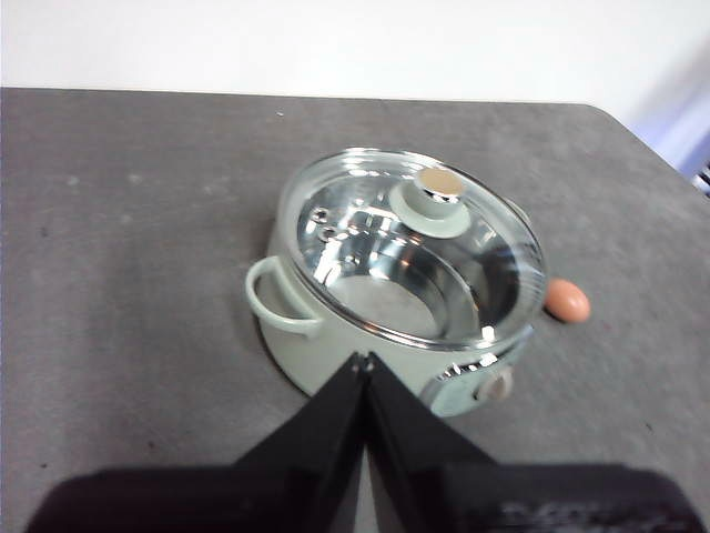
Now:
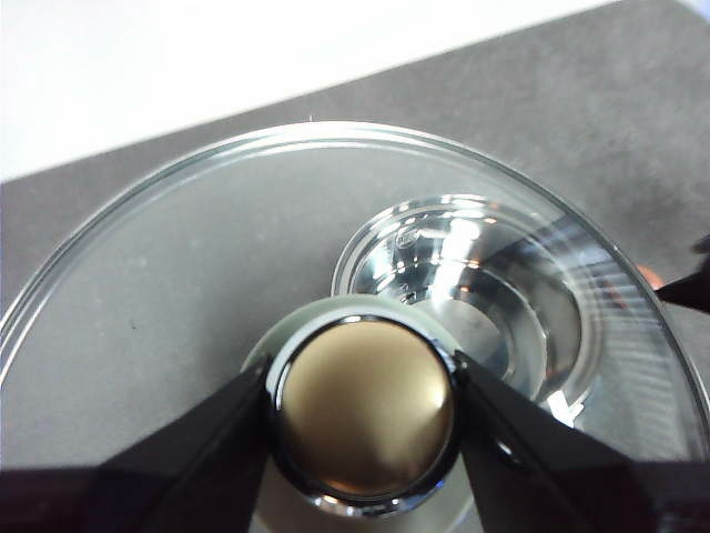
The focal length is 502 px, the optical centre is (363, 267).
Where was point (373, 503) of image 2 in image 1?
moved
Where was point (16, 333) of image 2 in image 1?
out of view
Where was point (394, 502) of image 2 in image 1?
moved
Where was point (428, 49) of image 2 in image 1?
[398, 93]
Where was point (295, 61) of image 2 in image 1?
[277, 61]
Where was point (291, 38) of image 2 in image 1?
[278, 36]
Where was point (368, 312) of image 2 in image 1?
moved
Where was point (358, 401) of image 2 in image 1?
moved
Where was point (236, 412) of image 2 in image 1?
on the gripper
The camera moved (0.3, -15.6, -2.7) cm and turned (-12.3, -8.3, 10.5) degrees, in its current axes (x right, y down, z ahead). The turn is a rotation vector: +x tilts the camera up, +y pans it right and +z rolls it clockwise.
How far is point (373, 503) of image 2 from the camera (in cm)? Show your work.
In image 1: it moved, so can't triangulate
Depth ≈ 9.9 cm
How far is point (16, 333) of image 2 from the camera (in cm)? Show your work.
In image 1: out of view, so can't triangulate
Depth ≈ 15.5 cm
